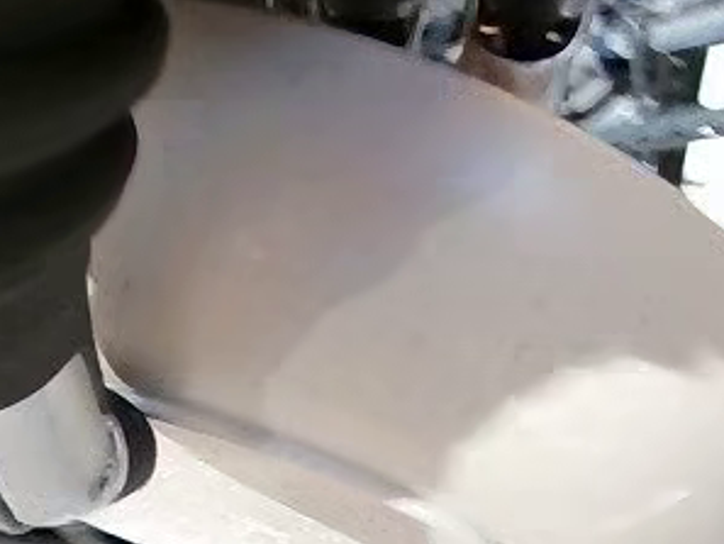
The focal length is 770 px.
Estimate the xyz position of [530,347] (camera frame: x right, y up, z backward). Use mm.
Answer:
(21, -10, -100)

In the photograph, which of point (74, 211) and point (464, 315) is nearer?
point (74, 211)

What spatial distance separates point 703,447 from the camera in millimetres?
110

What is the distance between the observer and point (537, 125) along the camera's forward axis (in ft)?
0.307

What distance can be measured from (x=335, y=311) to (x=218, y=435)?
2.6 cm

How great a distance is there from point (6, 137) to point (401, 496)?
0.073 meters

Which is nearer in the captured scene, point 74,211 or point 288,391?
point 74,211

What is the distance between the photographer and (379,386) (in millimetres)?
100

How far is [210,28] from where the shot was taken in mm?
92

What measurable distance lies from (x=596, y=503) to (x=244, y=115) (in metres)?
0.072

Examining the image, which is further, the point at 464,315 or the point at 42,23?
the point at 464,315

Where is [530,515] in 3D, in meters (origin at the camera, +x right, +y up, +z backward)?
(0.024, -0.035, -0.111)

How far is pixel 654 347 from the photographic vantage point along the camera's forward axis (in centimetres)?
10.1

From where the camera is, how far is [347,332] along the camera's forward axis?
0.098 m

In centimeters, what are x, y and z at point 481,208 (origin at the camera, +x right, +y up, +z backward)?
(1.3, 0.7, -9.4)

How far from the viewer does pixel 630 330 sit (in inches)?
3.93

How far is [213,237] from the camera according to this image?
97 mm

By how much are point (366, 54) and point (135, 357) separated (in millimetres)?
48

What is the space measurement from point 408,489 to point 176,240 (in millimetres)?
45

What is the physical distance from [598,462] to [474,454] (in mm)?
17

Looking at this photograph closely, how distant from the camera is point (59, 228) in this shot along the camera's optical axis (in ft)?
0.195
